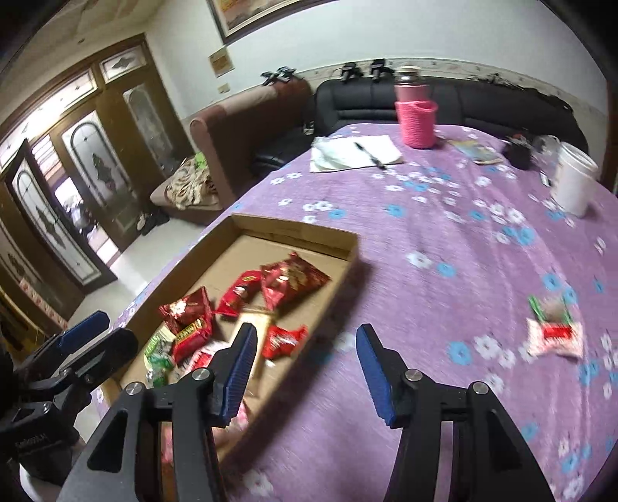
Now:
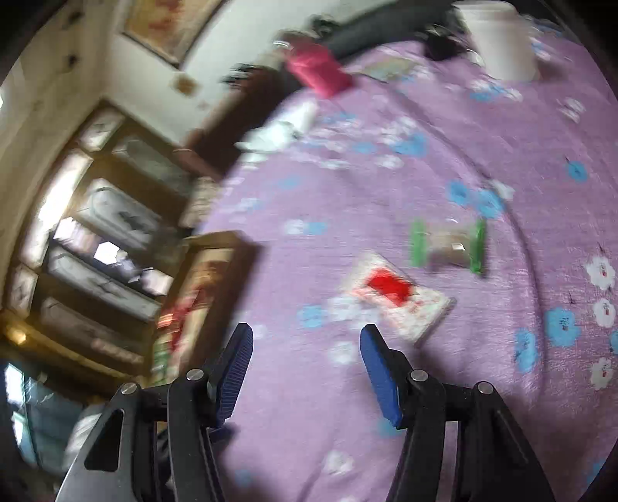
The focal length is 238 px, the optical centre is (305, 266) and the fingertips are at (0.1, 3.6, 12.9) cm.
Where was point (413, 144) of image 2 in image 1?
[518, 231]
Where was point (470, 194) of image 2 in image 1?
[560, 286]
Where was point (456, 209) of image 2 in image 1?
[549, 292]
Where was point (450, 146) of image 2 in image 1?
[546, 247]
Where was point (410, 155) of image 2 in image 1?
[514, 239]
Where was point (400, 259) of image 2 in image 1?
[524, 317]
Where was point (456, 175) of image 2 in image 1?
[552, 270]
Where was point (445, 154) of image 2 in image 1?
[546, 252]
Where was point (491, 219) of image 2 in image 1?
[573, 305]
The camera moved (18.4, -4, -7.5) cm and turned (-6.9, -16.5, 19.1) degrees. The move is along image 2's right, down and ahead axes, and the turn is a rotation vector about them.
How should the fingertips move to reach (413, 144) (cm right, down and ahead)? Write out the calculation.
Same point in image 1: (518, 231)
Lens distortion: too large to triangulate
Depth by eye: about 18.6 cm
Right of the camera: about 10.2 cm
Down from the camera: about -11.5 cm
From the fingertips = (right, down, depth) - fingertips = (10.2, -11.5, 18.6) - (0.1, 3.6, 12.9) = (10.1, -15.1, 5.7) cm
If I closed now, would that point be between the fingertips? no
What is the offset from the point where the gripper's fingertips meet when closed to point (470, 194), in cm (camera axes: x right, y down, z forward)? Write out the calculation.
Same point in image 1: (560, 286)
Lens distortion: too large to triangulate
Depth by eye: about 12.8 cm
Right of the camera: about 11.3 cm
Down from the camera: about -4.9 cm
From the fingertips = (right, down, depth) - fingertips = (11.3, -4.9, 12.8) - (0.1, 3.6, 12.9) = (11.2, -8.5, -0.1) cm
If I closed now, would that point be between the fingertips? no
